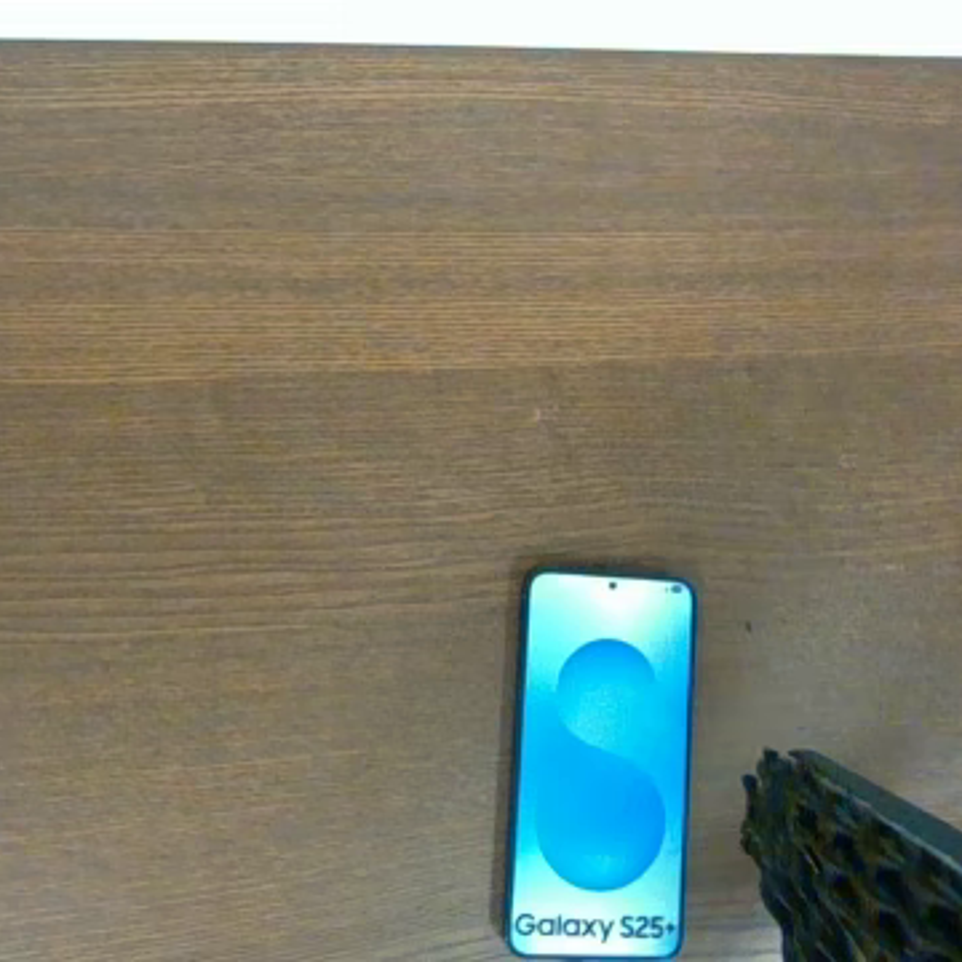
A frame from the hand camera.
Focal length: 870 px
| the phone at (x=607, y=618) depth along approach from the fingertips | 236 millimeters. |
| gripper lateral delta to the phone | Right: 102 millimeters. |
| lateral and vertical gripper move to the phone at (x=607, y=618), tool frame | Right: 102 millimeters, down: 143 millimeters. |
